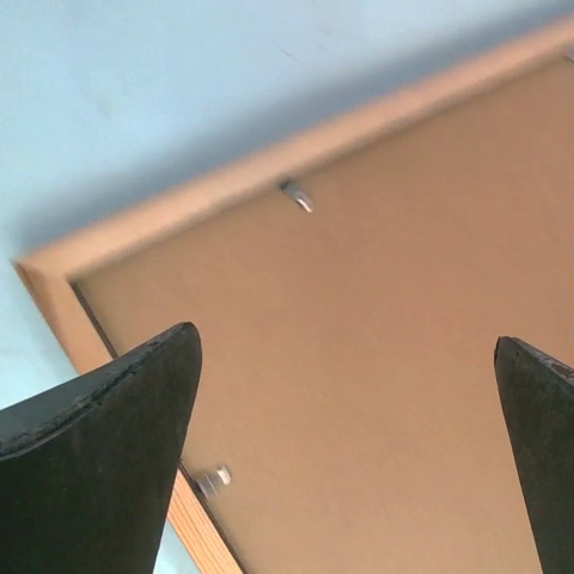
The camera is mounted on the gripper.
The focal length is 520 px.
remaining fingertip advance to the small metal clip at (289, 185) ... 4.9 in.
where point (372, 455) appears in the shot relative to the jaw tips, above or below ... Below.
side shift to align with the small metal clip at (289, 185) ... Left: 1.1 in.
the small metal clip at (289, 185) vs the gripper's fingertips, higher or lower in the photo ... Higher.
